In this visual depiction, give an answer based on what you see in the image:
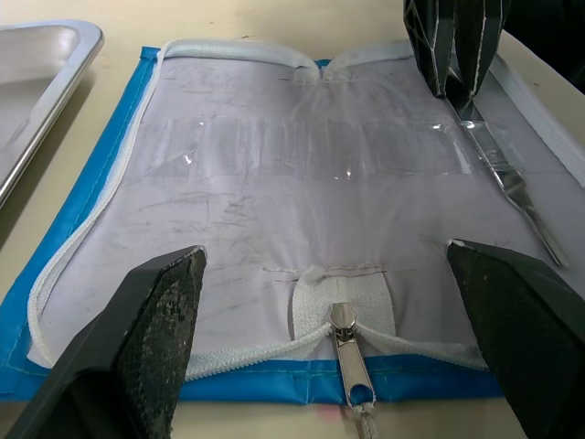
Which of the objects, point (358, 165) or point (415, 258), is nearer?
point (415, 258)

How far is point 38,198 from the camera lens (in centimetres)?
14.2

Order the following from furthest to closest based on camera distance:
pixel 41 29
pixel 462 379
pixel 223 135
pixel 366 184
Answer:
pixel 41 29
pixel 223 135
pixel 366 184
pixel 462 379

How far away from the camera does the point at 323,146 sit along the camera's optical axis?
13.9cm

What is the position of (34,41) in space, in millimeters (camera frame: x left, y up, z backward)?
(156, 108, -215)

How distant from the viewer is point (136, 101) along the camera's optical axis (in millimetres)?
170

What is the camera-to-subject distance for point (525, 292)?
0.220 ft

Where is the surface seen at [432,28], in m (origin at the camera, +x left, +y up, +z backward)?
(-0.057, 0.077, -0.143)

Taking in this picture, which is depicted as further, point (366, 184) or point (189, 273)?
point (366, 184)

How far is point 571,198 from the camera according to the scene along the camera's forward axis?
11.2cm

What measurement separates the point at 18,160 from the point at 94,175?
1.40 inches

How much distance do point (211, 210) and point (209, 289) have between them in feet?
0.099

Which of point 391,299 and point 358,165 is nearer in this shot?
point 391,299

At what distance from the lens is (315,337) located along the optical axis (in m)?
0.092

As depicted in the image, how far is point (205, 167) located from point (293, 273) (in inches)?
2.29

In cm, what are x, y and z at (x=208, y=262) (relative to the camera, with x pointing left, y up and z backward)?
(2.5, -1.3, -11.0)

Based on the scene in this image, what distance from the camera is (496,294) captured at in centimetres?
7.6

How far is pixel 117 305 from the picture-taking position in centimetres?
6.6

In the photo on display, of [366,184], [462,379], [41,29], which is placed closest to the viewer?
[462,379]

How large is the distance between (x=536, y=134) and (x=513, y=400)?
0.105 metres

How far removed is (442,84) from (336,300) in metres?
0.106

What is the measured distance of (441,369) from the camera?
8.7 centimetres

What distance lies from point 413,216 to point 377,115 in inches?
2.15
